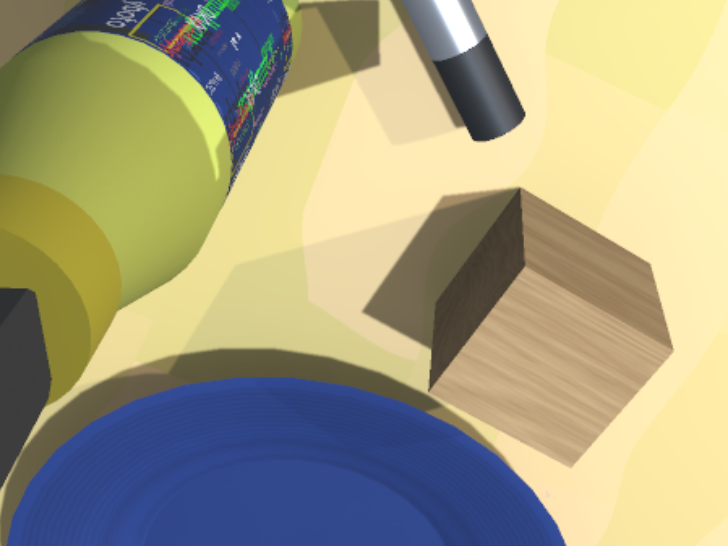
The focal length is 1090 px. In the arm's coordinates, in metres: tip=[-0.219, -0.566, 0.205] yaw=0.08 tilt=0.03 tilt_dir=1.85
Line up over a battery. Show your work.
Battery: pixel (456, 42)
Where the gripper would land: (471, 9)
Offset right in the picture ≈ -0.003 m
Offset up in the picture ≈ -0.006 m
Picture right, in the arm's axes = (cos(yaw), sin(yaw)) = (cos(0.08), sin(0.08)) = (0.997, 0.080)
Picture up, in the arm's axes = (-sin(yaw), cos(yaw)) = (-0.080, 0.997)
Move = offset right × picture right + offset up × picture up = -0.003 × (0.997, 0.080) + (-0.006) × (-0.080, 0.997) = (-0.003, -0.006) m
Goal = tip + move = (-0.219, -0.566) + (-0.003, -0.006) = (-0.222, -0.572) m
Distance to move = √((-0.003)² + (-0.006)²) = 0.007 m
Lined up before the move (within 0.02 m)? 0.007 < 0.02, so yes
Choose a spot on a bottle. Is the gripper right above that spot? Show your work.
Bottle: pixel (94, 153)
Where the gripper would land: (471, 9)
Offset right in the picture ≈ -0.053 m
Offset up in the picture ≈ 0.006 m (measured parallel to the ground, though from here the point appears below the landing spot)
Picture right, in the arm's axes = (cos(yaw), sin(yaw)) = (cos(0.08), sin(0.08)) = (0.997, 0.080)
Picture up, in the arm's axes = (-sin(yaw), cos(yaw)) = (-0.080, 0.997)
Move = offset right × picture right + offset up × picture up = -0.053 × (0.997, 0.080) + 0.006 × (-0.080, 0.997) = (-0.053, 0.002) m
Goal = tip + move = (-0.219, -0.566) + (-0.053, 0.002) = (-0.272, -0.564) m
Distance to move = √((-0.053)² + 0.002²) = 0.053 m
Lined up (within 0.02 m)? 0.053 ≥ 0.02, so no
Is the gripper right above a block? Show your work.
Block: pixel (547, 331)
Where the gripper would land: (471, 9)
Offset right in the picture ≈ 0.020 m
Offset up in the picture ≈ -0.065 m
Picture right, in the arm's axes = (cos(yaw), sin(yaw)) = (cos(0.08), sin(0.08)) = (0.997, 0.080)
Picture up, in the arm's axes = (-sin(yaw), cos(yaw)) = (-0.080, 0.997)
Move = offset right × picture right + offset up × picture up = 0.020 × (0.997, 0.080) + (-0.065) × (-0.080, 0.997) = (0.025, -0.063) m
Goal = tip + move = (-0.219, -0.566) + (0.025, -0.063) = (-0.194, -0.629) m
Distance to move = √(0.025² + (-0.063)²) = 0.068 m
Lined up (within 0.02 m)? 0.068 ≥ 0.02, so no
